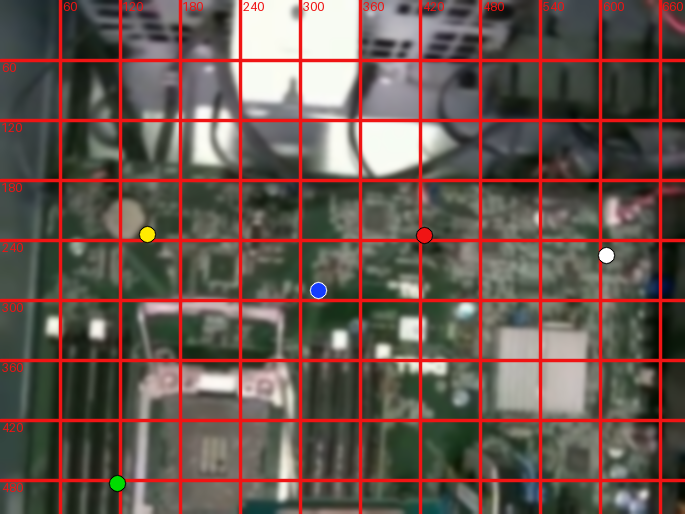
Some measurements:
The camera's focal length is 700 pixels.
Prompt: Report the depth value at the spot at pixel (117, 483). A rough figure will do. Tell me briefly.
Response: Close to 13 inches.

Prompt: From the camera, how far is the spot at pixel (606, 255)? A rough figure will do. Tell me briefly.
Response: Depth: 14 inches.

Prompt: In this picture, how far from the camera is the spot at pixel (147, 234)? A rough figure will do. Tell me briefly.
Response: The camera is 14 inches from the spot at pixel (147, 234).

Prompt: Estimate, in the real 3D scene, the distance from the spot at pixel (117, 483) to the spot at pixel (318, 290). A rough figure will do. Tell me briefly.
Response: Around 5 inches.

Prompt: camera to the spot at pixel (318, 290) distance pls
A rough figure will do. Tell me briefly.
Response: Around 14 inches.

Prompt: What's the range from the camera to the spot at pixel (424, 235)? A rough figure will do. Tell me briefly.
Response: That's 14 inches.

